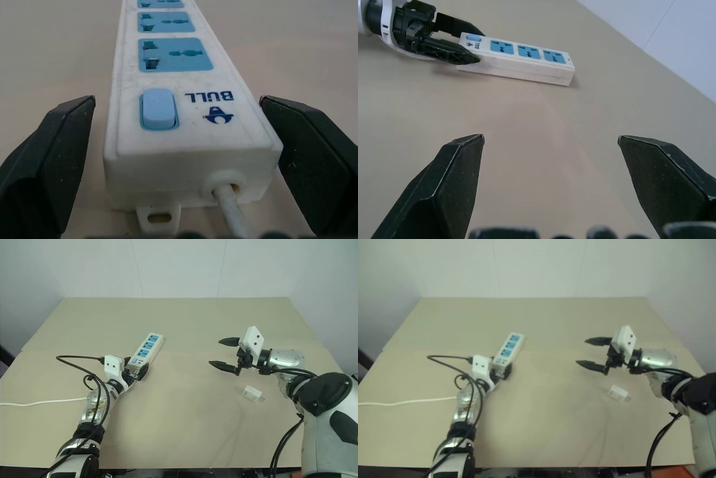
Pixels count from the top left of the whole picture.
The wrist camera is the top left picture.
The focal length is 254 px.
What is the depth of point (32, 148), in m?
0.063
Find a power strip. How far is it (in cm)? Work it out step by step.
Location: (188, 123)
Opposite edges: (109, 110), (265, 116)
Size in the image = √((265 − 109)² + (116 − 110)²) = 156 px
True size ≈ 5.3 cm
Distance = focal length × true size / size in the image = 254 × 5.3 / 156 = 8.6 cm
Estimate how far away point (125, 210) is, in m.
0.093
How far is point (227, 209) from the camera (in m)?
0.075
